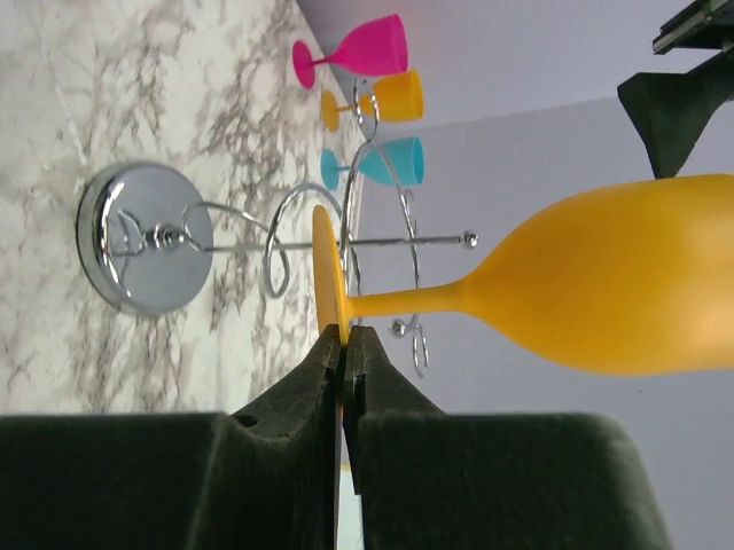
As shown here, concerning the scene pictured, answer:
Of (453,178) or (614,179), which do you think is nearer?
(614,179)

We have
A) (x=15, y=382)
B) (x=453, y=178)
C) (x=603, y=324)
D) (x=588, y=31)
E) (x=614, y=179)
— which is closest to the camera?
(x=603, y=324)

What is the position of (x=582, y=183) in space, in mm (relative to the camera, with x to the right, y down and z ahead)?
(395, -173, 834)

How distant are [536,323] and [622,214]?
48 millimetres

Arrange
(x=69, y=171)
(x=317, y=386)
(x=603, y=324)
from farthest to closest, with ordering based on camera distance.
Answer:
(x=69, y=171)
(x=603, y=324)
(x=317, y=386)

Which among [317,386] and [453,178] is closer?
[317,386]

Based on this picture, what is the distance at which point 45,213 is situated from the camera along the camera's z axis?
13.43 inches

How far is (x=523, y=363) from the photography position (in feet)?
2.428

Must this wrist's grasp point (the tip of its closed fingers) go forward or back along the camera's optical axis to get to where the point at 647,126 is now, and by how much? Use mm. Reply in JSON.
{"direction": "forward", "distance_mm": 149}

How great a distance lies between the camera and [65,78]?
1.175ft

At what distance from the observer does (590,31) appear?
2.485ft

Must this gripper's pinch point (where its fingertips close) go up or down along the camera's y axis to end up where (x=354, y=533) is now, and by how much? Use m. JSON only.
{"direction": "down", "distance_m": 0.024}

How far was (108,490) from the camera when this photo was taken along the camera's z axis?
0.031 m

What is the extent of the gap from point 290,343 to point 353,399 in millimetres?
608

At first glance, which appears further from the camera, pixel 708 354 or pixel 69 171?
pixel 69 171

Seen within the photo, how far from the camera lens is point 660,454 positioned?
627 mm

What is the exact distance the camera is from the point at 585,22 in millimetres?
743

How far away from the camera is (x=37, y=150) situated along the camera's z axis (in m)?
0.336

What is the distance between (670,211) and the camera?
0.498 ft

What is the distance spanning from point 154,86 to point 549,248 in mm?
435

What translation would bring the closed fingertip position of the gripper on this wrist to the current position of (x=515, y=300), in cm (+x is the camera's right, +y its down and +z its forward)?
(5.9, -1.0, 1.2)

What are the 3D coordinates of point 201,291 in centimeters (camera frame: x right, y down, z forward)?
(-18.6, 1.6, 49.9)

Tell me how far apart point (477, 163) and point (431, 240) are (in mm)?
659

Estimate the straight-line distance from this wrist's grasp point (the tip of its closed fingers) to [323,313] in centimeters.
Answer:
1.1

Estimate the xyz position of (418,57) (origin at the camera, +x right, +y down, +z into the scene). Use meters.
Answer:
(0.092, -0.412, 0.844)

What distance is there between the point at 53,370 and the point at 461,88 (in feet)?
2.731

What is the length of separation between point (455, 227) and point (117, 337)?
648 millimetres
